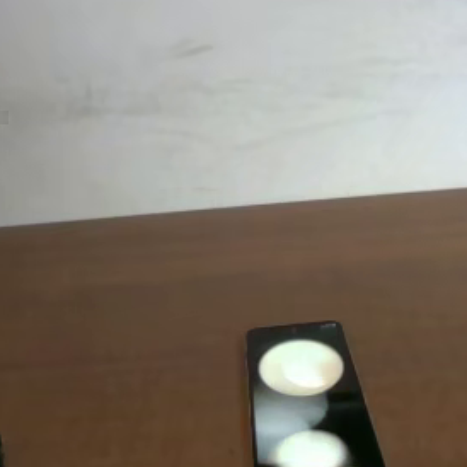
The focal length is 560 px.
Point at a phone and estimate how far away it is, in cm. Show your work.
Position in the image: (319, 464)
Opposite edges: (253, 432), (370, 420)
Span in the image = √((370 − 253)² + (432 − 420)²) = 118 px
Real span ≈ 6.9 cm
Depth = focal length × real span ÷ span in the image = 560 × 6.9 ÷ 118 = 32.7 cm
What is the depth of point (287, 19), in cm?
53.5
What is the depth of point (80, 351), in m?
0.414
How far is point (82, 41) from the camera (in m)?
0.537
